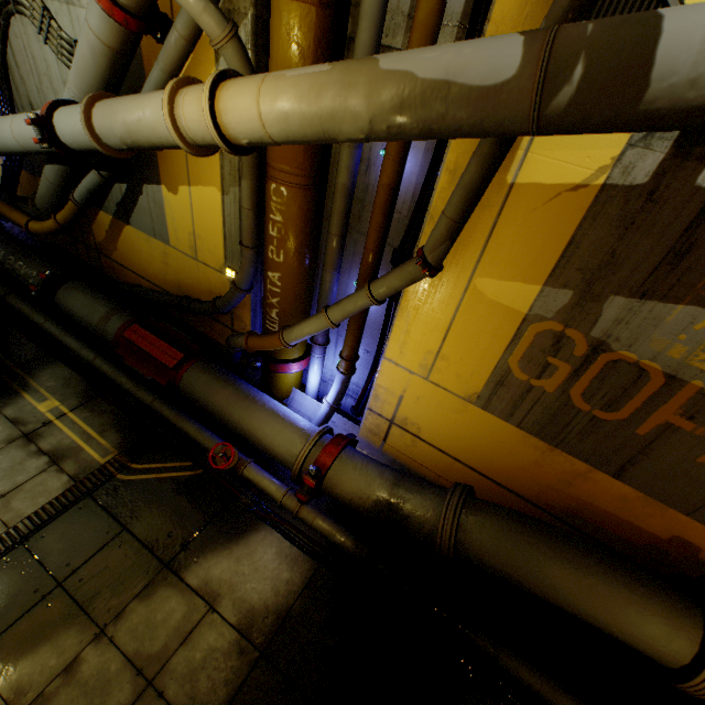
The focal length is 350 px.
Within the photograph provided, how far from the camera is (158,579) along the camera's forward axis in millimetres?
4102

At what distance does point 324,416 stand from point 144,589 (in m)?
3.12

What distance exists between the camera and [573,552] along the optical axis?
3.57 m

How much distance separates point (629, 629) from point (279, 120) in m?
5.39

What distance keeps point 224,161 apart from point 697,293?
529 centimetres

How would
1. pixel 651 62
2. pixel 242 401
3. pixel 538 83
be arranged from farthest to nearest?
1. pixel 242 401
2. pixel 538 83
3. pixel 651 62

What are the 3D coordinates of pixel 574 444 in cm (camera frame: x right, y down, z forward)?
(254, 105, 404)

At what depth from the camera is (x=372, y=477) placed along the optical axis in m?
4.64

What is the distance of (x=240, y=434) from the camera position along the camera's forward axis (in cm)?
538

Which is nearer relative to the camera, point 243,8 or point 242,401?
point 243,8

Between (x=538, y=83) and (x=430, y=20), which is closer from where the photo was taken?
(x=538, y=83)

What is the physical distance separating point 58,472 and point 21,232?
301 inches

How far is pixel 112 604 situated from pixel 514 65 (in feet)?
19.3

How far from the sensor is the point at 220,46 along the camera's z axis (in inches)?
135

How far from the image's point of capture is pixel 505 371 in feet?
13.3

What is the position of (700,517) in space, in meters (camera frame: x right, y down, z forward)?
(3.65, 1.73, 3.70)

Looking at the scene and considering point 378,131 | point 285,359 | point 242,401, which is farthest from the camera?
point 285,359

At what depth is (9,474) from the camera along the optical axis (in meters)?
4.69

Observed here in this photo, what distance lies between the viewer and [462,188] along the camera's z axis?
3.00m

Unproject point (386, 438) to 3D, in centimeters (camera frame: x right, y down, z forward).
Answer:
(54, 139, 566)

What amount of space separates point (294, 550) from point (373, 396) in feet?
7.64

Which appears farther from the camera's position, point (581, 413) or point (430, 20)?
point (581, 413)

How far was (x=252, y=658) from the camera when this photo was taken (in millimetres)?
3734
